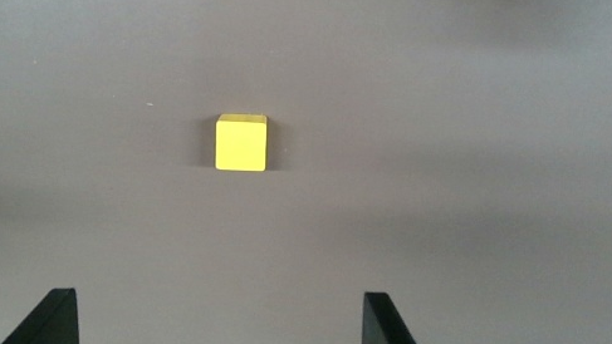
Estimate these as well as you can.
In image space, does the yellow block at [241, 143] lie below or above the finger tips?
above
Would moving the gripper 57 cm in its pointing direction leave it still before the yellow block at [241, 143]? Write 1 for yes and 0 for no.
0
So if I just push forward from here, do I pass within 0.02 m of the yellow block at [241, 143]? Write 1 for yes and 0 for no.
1
